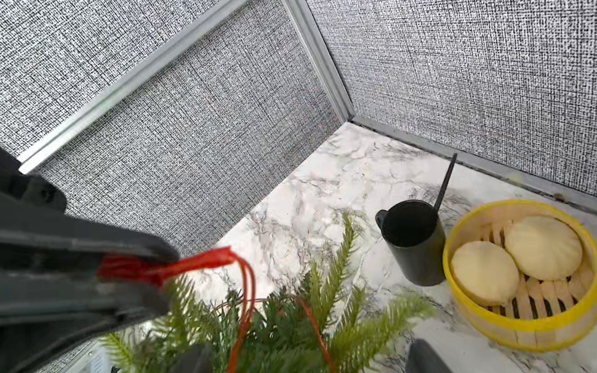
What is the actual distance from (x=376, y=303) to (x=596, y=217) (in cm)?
32.1

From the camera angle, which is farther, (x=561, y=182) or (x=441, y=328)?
(x=561, y=182)

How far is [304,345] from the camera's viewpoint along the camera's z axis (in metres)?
0.214

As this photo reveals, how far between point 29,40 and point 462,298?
0.810 metres

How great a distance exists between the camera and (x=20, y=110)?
62.4 cm

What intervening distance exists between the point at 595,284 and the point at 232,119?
2.396ft

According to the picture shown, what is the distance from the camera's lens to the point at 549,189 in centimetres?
49.1

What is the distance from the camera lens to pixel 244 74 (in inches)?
31.18

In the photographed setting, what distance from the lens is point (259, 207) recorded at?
849 mm

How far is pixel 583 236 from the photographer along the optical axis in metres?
0.361

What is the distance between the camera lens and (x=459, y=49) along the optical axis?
1.632ft

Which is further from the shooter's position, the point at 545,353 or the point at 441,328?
the point at 441,328

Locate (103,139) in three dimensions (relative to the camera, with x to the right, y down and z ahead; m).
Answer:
(-0.418, -0.094, 0.705)

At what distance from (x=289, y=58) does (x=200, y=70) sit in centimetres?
22.6

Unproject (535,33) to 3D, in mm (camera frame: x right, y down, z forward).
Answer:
(297, -178, 389)

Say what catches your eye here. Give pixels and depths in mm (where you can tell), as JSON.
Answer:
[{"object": "black mug", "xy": [416, 253], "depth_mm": 432}, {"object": "string lights", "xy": [208, 258]}, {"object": "yellow steamer basket", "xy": [523, 324], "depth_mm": 340}]

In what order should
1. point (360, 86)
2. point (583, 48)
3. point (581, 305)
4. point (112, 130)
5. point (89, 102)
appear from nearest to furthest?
1. point (581, 305)
2. point (583, 48)
3. point (89, 102)
4. point (112, 130)
5. point (360, 86)

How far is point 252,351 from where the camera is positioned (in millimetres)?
206
